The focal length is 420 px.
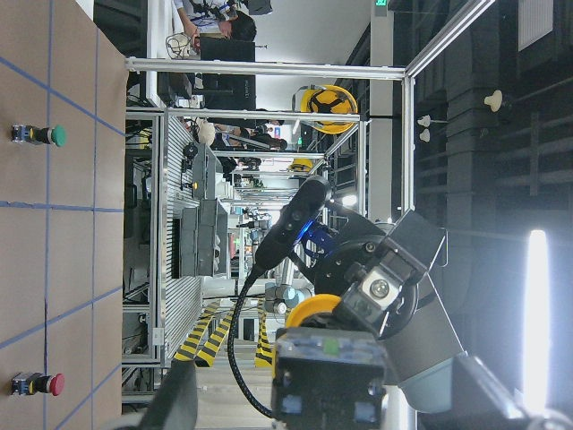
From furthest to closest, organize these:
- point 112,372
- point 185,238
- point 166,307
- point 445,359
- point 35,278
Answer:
1. point 185,238
2. point 166,307
3. point 112,372
4. point 35,278
5. point 445,359

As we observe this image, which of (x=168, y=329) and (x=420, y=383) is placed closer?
(x=420, y=383)

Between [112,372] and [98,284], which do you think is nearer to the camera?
[98,284]

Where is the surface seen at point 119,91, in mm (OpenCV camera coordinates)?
(-516, -380, 1264)

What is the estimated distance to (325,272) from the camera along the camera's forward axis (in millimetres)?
314

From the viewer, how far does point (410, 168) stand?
142.6 centimetres

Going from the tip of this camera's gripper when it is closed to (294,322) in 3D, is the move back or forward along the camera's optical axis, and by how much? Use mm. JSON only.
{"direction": "forward", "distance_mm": 100}

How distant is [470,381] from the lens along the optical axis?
5.20 inches

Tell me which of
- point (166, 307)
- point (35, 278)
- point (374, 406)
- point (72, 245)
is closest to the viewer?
point (374, 406)

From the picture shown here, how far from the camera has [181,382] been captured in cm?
12.9

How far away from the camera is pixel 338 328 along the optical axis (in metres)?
0.222

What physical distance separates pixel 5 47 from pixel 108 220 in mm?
580

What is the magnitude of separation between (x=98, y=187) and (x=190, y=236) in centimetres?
104.2

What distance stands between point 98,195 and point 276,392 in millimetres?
1064

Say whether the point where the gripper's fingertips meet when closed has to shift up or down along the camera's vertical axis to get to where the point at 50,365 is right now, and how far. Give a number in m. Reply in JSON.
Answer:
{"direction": "down", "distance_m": 0.256}

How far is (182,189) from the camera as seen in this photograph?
2.221 m

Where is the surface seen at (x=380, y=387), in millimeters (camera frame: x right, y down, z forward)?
(40, 75, 182)

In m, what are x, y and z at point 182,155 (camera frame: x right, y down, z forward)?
(-0.569, -0.326, 2.212)

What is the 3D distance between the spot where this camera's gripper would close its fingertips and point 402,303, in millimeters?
146

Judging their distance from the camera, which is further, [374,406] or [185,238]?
[185,238]

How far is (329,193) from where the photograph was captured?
1.146 ft

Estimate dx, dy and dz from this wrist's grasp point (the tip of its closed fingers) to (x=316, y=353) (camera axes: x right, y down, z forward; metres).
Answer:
(0.000, 0.006, 0.031)

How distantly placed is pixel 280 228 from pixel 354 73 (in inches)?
46.08

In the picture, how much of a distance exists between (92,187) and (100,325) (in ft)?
1.257

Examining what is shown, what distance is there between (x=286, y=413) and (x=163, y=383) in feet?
0.271

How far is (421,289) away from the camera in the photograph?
419mm

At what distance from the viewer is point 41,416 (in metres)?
0.840
